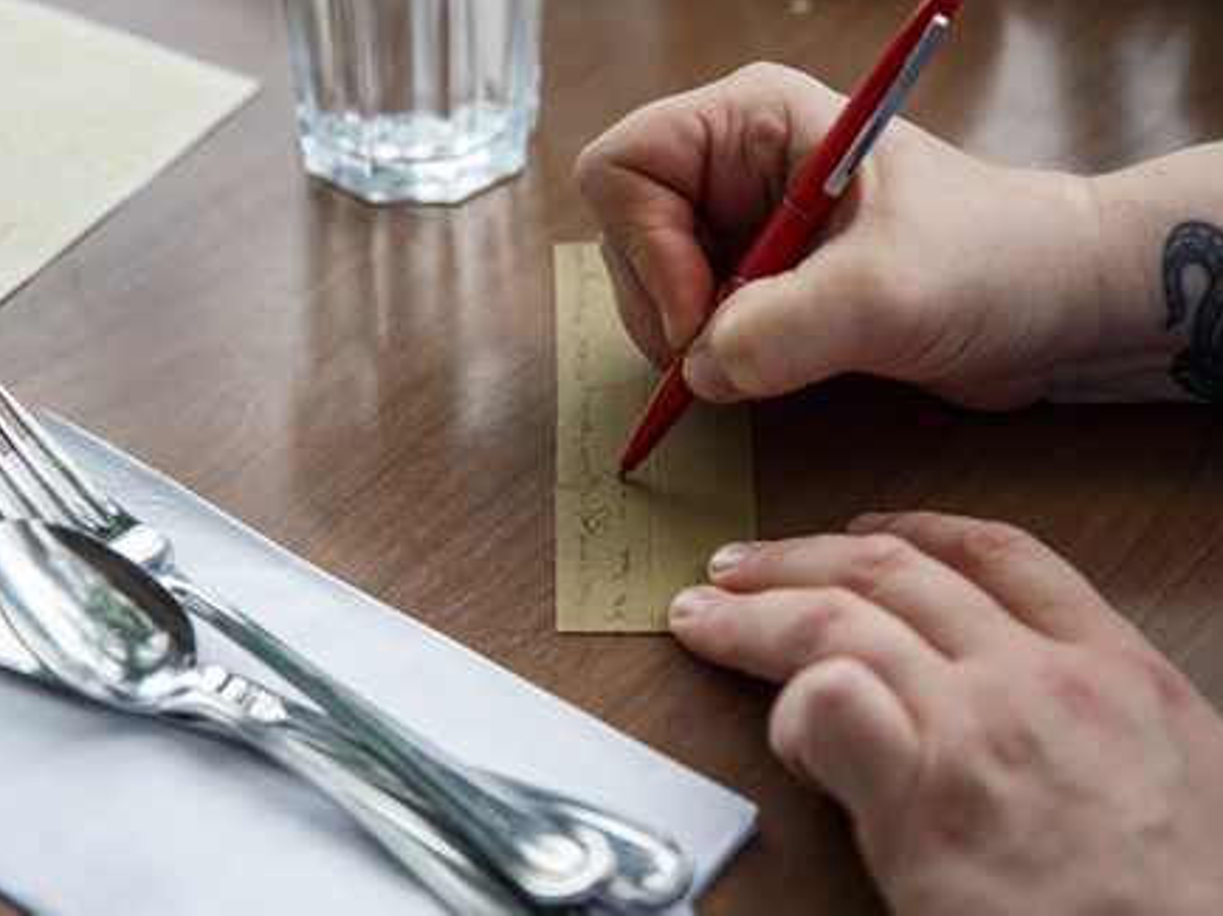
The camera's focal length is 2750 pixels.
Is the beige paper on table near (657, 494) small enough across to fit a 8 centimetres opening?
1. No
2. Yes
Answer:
2
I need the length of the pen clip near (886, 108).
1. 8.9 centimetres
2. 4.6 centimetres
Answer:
2
